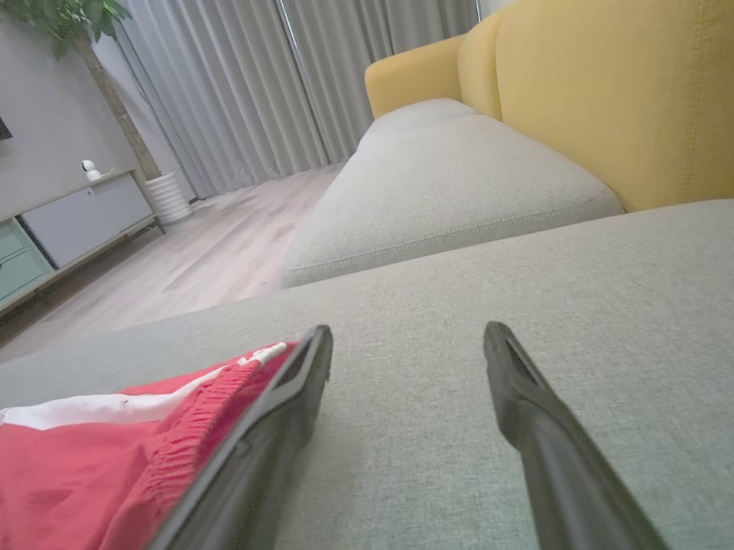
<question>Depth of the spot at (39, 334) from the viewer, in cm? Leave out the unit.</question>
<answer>179.2</answer>
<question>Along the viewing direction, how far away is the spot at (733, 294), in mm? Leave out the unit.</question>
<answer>211</answer>
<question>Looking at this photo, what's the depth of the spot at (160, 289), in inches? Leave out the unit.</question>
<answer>72.1</answer>
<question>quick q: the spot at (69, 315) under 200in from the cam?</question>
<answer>yes</answer>
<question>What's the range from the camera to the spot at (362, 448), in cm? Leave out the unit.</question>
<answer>19.3</answer>
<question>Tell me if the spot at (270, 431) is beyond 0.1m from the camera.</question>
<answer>no</answer>
